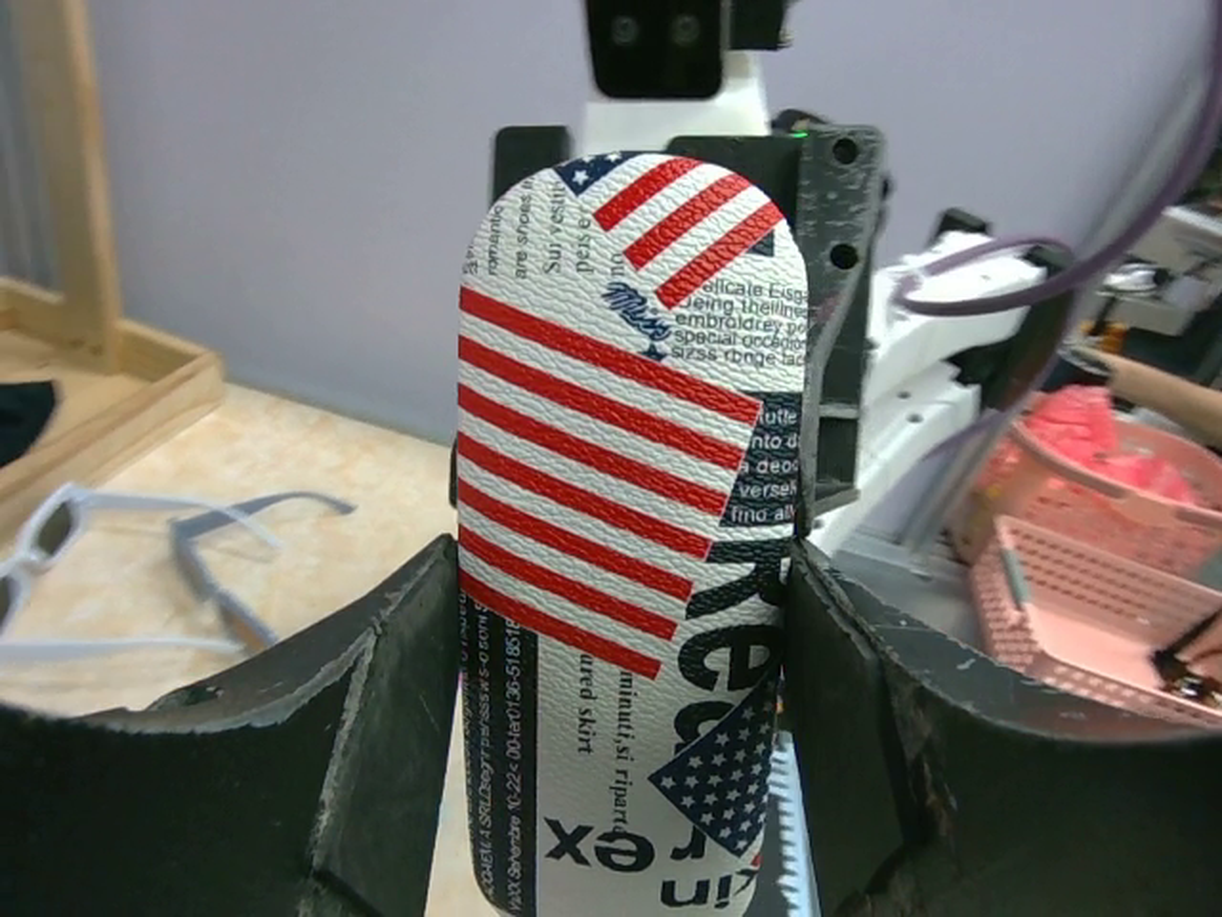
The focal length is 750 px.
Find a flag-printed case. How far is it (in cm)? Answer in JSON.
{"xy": [634, 333], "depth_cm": 11.7}
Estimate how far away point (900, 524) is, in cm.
82.8
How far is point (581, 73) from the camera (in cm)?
64.3
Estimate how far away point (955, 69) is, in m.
0.62
